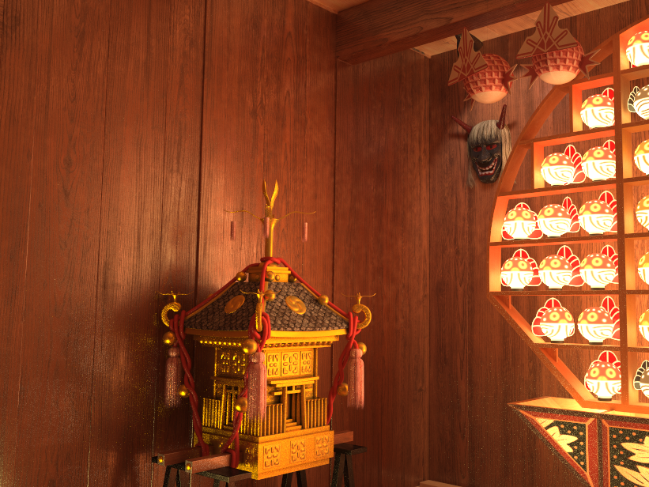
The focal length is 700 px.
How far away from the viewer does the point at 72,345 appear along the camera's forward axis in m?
2.54

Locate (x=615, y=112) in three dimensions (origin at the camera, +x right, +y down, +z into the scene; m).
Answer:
(1.17, -0.53, 2.73)

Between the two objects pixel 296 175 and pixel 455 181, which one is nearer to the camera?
pixel 296 175

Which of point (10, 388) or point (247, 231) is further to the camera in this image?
point (247, 231)

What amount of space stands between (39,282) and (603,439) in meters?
2.10

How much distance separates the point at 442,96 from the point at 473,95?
1225mm

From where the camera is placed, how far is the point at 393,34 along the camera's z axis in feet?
11.0

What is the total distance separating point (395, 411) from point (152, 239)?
1727 mm

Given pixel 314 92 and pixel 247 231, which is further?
pixel 314 92

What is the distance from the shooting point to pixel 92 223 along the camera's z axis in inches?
103

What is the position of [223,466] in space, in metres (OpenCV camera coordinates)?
(-0.35, 0.78, 2.47)

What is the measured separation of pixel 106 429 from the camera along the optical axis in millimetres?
2616

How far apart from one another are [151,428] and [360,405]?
81 cm

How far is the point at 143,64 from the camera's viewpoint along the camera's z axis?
9.21 ft

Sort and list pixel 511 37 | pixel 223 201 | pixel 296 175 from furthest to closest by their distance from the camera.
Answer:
pixel 511 37
pixel 296 175
pixel 223 201

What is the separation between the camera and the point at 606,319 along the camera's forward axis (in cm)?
271

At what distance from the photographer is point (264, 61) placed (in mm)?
3254

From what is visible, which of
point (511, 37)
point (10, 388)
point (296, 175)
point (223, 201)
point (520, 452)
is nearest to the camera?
point (10, 388)

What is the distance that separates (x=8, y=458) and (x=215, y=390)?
73cm

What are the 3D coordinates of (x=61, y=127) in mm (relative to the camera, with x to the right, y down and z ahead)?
(-932, -412, 2557)

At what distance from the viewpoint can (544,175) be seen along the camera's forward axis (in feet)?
9.64

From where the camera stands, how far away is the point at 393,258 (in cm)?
385

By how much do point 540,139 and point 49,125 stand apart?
6.37 ft
